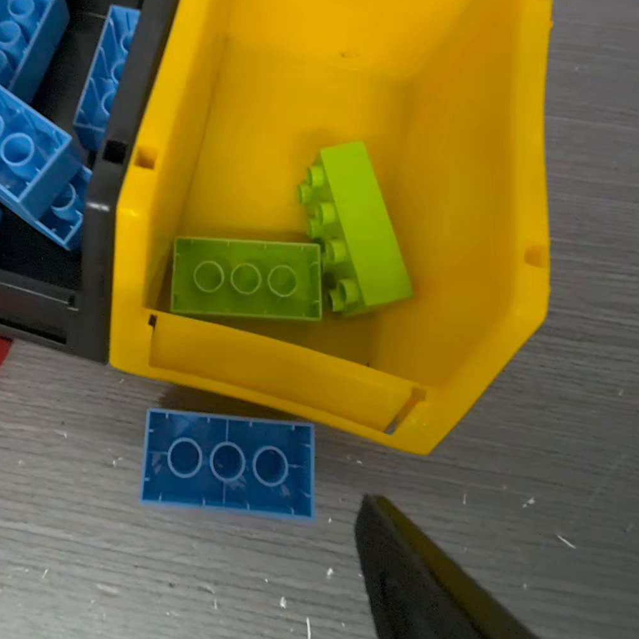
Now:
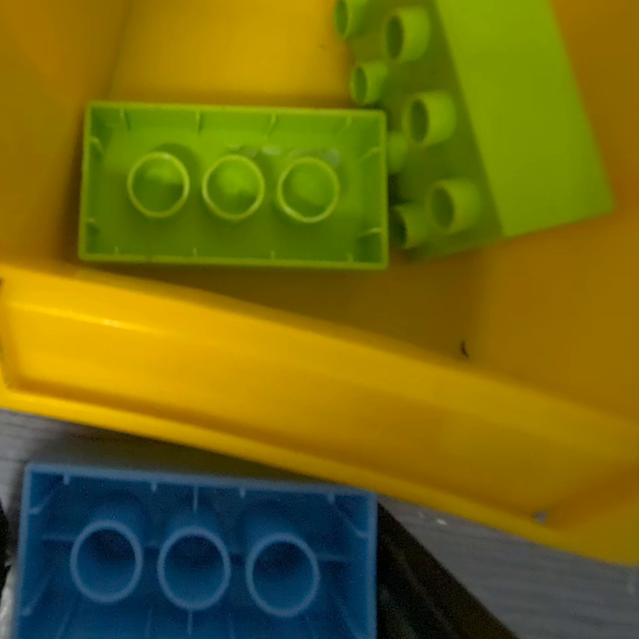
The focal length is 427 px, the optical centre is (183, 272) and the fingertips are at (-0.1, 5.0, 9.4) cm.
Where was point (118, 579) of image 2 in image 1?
[190, 466]
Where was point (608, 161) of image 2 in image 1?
[414, 273]
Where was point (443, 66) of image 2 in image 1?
[339, 230]
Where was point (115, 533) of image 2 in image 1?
[189, 444]
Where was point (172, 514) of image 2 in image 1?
[216, 435]
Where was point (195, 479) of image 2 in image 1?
[227, 417]
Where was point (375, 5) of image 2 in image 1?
[313, 194]
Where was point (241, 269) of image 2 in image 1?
[249, 318]
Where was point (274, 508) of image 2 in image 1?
[265, 432]
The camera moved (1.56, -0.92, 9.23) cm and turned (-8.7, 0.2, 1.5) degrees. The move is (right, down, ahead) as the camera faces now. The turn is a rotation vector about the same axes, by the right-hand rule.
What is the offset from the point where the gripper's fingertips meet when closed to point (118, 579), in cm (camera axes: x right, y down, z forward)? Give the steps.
Same point in image 1: (190, 466)
Lens distortion: small
Corrected for the turn = (190, 466) rotated by (8.7, -0.2, -1.5) degrees = (192, 392)
Disparity in y = 392 - 579 = -187 px
Pixels from centre = 392 - 272 = 120 px
Depth = (focal length * move down - pixels from centre * move ahead) / disparity = (427 * (-0.92) - 120 * 9.23) / (-187) = (-392.84 - 1107.6) / (-187) = -1500.44 / (-187) = 8.0 cm
Right of the camera: about -1.2 cm
Down from the camera: about 5.4 cm
Offset = (right, down, depth) - fingertips = (-1.2, 5.4, 8.0) - (-0.1, 5.0, 9.4) = (-1.1, 0.4, -1.4) cm
Between the fingers? yes
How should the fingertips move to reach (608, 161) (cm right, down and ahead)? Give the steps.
Same point in image 1: (414, 273)
Lens distortion: small
Corrected for the turn = (414, 273) rotated by (8.7, -0.2, -1.5) degrees = (414, 202)
Disparity in x = 414 - 608 = -194 px
Pixels from centre = 414 - 183 = 231 px
Depth = (focal length * move right - pixels from centre * move ahead) / disparity = (427 * 1.56 - 231 * 9.23) / (-194) = (666.12 - 2132.13) / (-194) = -1466.01 / (-194) = 7.6 cm
Right of the camera = (x - centre x) * depth / focal length = (608 - 183) * 7.6 / 427 = 7.6 cm
Down from the camera = (y - centre y) * depth / focal length = (161 - 272) * 7.6 / 427 = -2.0 cm
Offset = (right, down, depth) - fingertips = (7.6, -2.0, 7.6) - (-0.1, 5.0, 9.4) = (7.7, -7.0, -1.8) cm
Between the fingers? no
